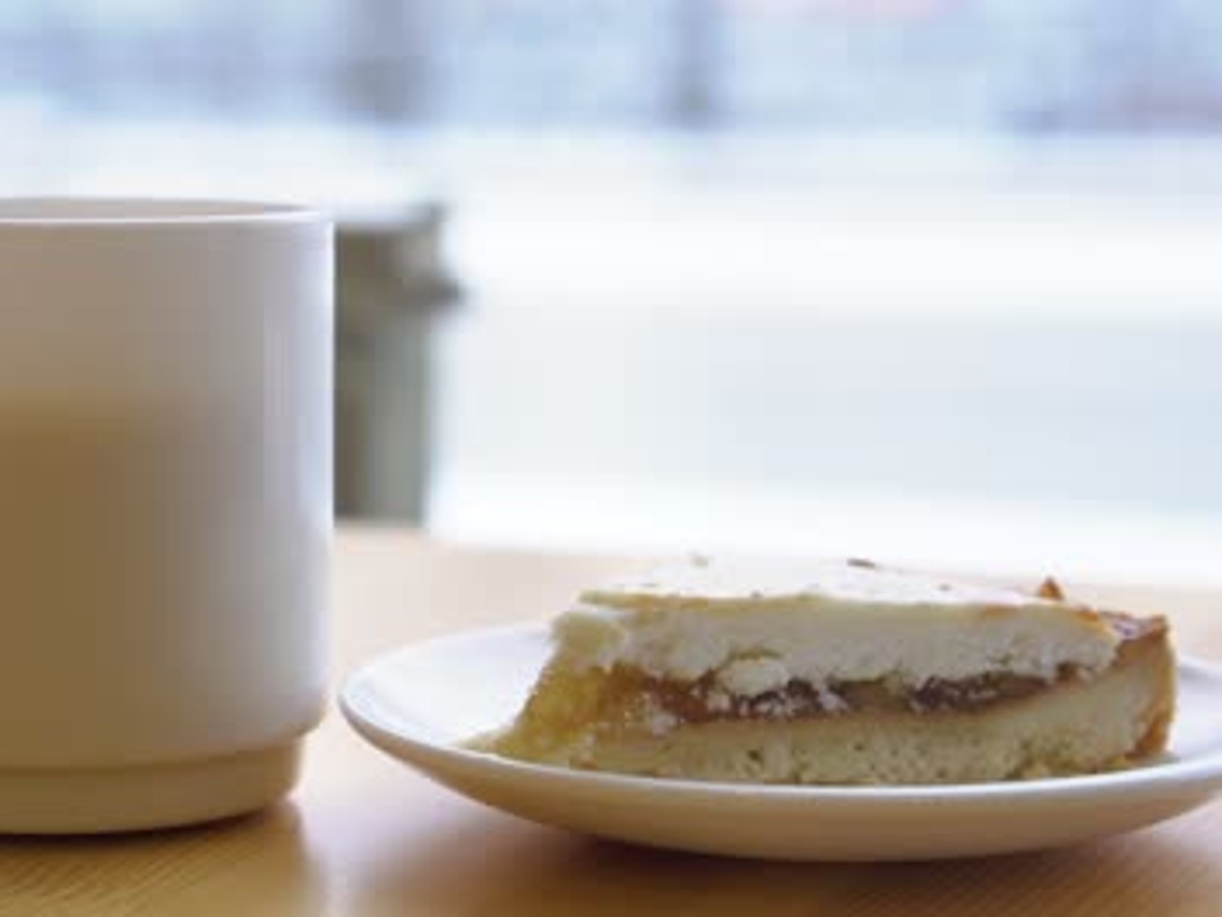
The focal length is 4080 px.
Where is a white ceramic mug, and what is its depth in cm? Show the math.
Position in the image: (39, 505)
Edge pixels: (5, 199), (88, 824)
Apparent size = √((88 − 5)² + (824 − 199)²) = 630 px
True size ≈ 9.6 cm
Distance from the camera = focal length × true size ÷ apparent size = 4080 × 9.6 ÷ 630 = 62.2 cm
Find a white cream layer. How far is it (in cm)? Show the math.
Position in the image: (821, 626)
Edge pixels: (557, 620), (1119, 640)
Apparent size = √((1119 − 557)² + (640 − 620)²) = 562 px
True size ≈ 8.5 cm
Distance from the camera = focal length × true size ÷ apparent size = 4080 × 8.5 ÷ 562 = 61.7 cm
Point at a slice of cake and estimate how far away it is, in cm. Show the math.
Position in the image: (845, 682)
Edge pixels: (539, 682), (1171, 682)
Apparent size = 1171 − 539 = 632 px
True size ≈ 9.5 cm
Distance from the camera = focal length × true size ÷ apparent size = 4080 × 9.5 ÷ 632 = 61.3 cm
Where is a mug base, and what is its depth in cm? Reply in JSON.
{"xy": [71, 793], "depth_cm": 62.1}
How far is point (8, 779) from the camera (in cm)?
62.1
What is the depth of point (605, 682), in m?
0.610
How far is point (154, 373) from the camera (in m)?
0.618
